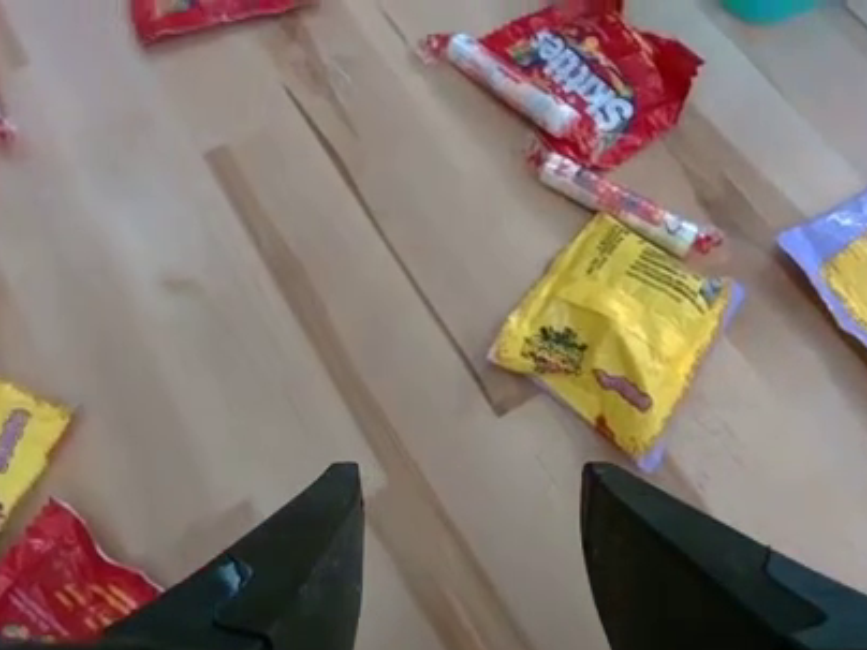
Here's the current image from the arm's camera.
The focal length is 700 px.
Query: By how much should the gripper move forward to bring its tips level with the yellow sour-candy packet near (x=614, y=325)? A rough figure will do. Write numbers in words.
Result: One hundred thirty millimetres
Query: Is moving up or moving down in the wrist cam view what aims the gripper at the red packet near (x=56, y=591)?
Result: Down
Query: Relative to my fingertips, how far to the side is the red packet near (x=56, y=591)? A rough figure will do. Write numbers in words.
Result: One hundred twenty-eight millimetres left
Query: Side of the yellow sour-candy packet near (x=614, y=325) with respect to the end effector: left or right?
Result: Right
